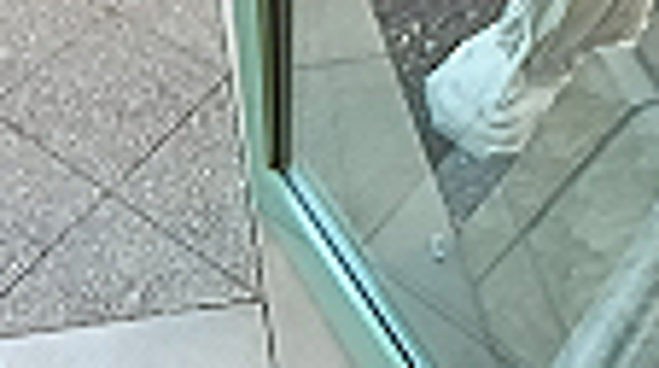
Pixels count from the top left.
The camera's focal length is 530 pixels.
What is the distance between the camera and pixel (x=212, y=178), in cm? approx. 127 cm
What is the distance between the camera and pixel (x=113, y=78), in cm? approx. 141 cm
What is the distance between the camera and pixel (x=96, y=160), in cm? approx. 127 cm
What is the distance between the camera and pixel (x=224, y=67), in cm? approx. 140 cm
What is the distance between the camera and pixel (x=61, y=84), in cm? approx. 140 cm
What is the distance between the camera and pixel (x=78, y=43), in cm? approx. 147 cm
